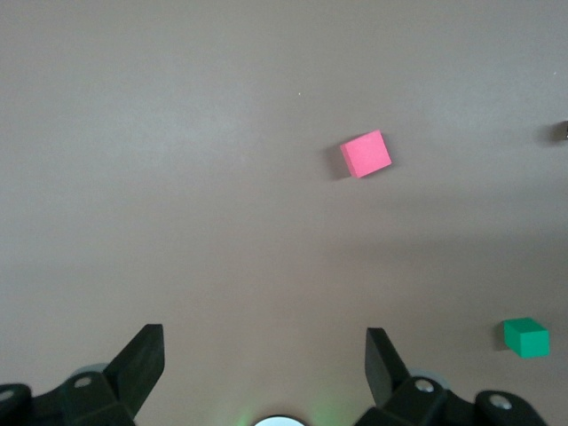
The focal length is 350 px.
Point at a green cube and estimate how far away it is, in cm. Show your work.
Position in the image: (525, 335)
Edges: (525, 317), (529, 357)
Size in pixels = sqrt((529 - 525)^2 + (357 - 317)^2) = 40 px
True size ≈ 7.1 cm
Depth = focal length * true size / size in pixels = 350 * 7.1 / 40 = 62.1 cm
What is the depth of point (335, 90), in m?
0.594
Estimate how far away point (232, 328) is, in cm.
67.6
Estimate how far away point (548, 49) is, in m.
0.572
